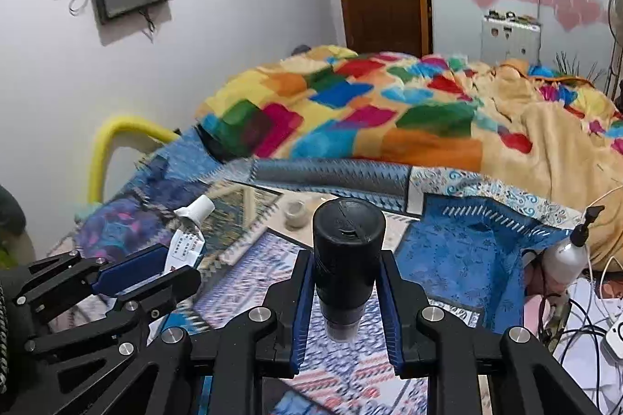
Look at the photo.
<question>Jaw opening for the black-capped bottle located at (348, 254)?</question>
<answer>About 24 mm across.</answer>
